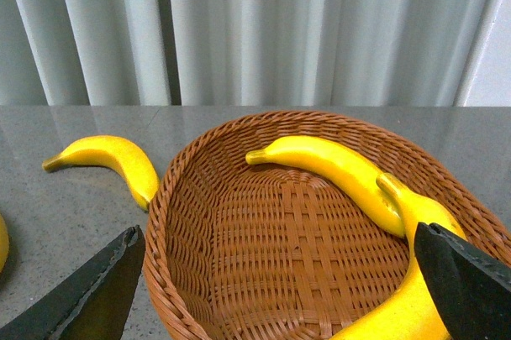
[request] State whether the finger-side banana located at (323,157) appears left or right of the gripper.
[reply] right
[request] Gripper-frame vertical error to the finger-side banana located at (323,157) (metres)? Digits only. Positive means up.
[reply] -0.115
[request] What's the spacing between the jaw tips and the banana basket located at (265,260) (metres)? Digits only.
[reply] 0.196
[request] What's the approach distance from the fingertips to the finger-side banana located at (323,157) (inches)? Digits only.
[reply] 9.6
